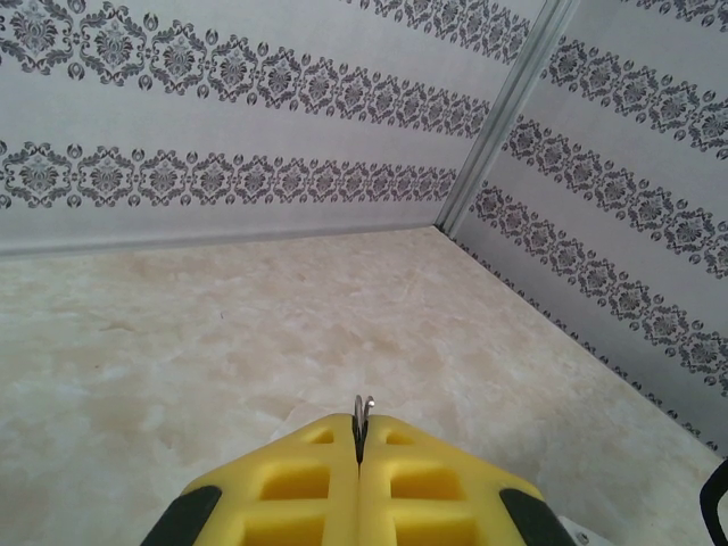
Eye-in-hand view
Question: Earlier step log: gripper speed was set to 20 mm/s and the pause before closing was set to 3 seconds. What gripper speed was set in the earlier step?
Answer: The gripper speed was set to 20 mm/s.

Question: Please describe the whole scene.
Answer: Yellow gripper fingers point out over a beige, marbled surface that looks mostly empty. Behind it, two white walls with bands of dark ornamental pattern meet at a corner with a grey strip. Part of a black curved object shows at the lower right edge.

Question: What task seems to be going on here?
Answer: The gripper seems to be holding a small, thin metal item over the surface, but the exact task isn't clear.

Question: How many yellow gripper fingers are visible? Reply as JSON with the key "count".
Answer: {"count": 2}

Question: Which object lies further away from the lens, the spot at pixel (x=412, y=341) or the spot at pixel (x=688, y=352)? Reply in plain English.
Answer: Between the spot at pixel (x=412, y=341) and the spot at pixel (x=688, y=352), the one lying at greater depth is the spot at pixel (x=688, y=352).

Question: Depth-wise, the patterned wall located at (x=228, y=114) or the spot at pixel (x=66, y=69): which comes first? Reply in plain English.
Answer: Between the patterned wall located at (x=228, y=114) and the spot at pixel (x=66, y=69), the one closer to the camera is the spot at pixel (x=66, y=69).

